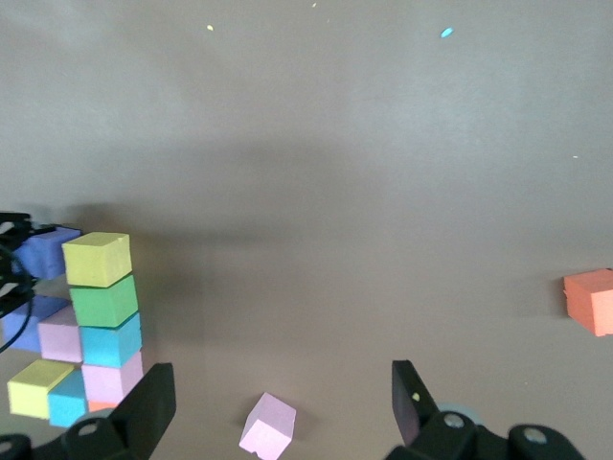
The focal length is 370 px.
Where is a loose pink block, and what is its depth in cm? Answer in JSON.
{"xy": [269, 427], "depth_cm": 53.4}
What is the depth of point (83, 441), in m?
0.10
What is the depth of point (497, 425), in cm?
56.5
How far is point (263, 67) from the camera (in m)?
0.47
